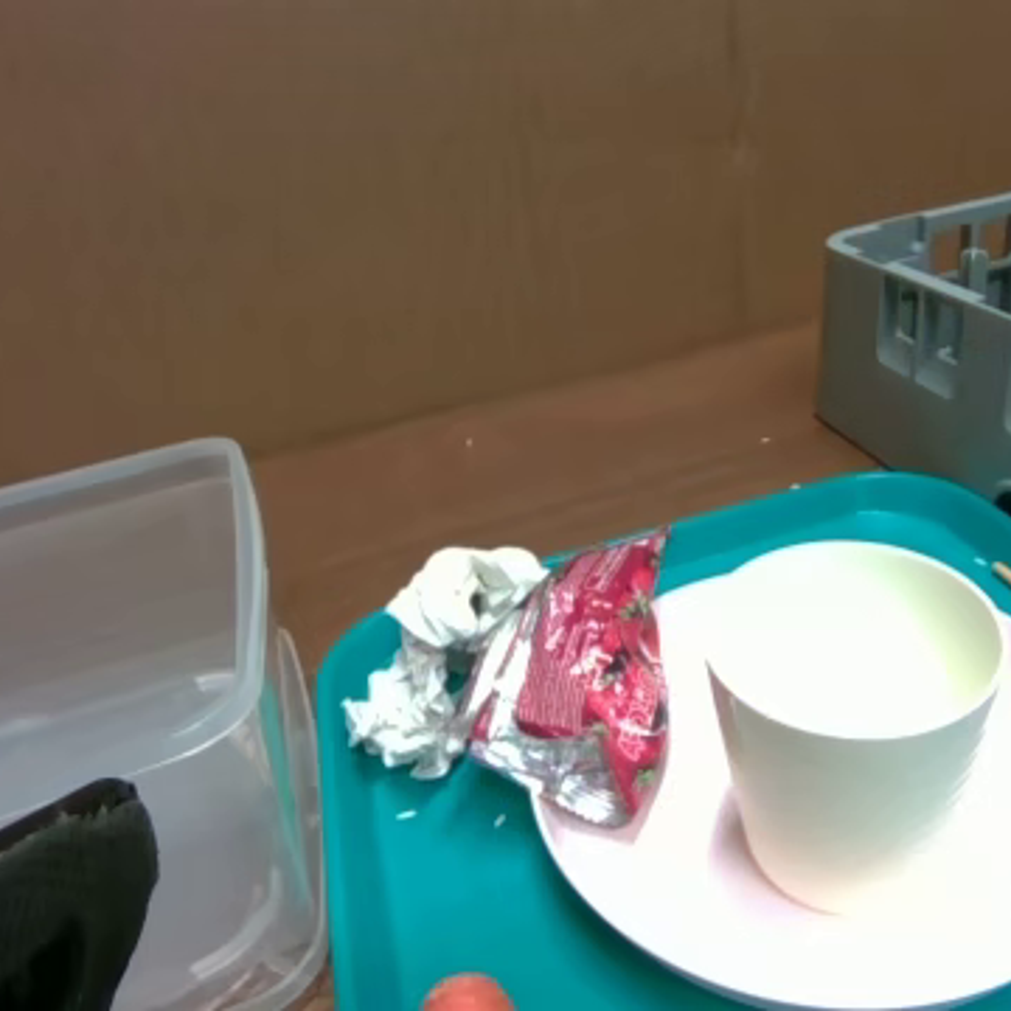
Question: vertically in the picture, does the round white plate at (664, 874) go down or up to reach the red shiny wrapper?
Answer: up

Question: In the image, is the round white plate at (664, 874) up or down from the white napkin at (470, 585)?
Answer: down

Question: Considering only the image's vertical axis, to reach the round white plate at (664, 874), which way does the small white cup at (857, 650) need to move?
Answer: down

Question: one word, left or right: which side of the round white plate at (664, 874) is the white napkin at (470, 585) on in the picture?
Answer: left

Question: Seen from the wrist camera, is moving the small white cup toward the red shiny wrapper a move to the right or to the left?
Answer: left

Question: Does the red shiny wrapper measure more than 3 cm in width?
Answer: yes

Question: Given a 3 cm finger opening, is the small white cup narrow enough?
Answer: no

